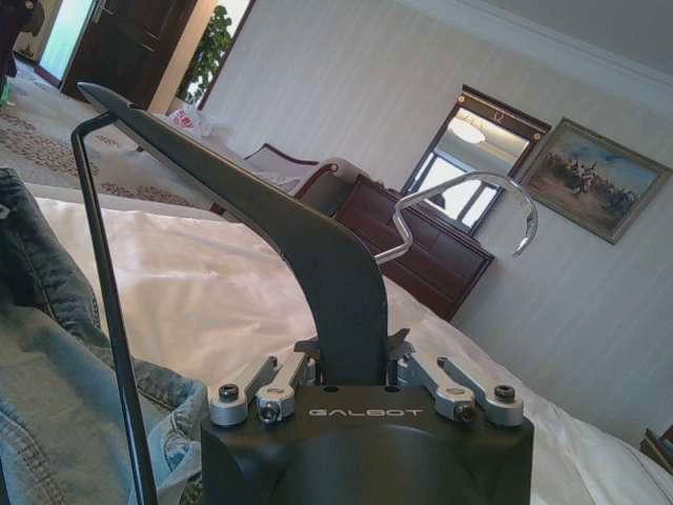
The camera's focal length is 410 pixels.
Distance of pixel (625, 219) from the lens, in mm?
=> 2898mm
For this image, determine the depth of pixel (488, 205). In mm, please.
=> 3234mm
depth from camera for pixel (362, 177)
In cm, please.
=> 315.8cm
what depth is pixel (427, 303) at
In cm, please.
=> 295.2cm
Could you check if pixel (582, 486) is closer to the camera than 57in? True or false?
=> true
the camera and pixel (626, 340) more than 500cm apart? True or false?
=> false
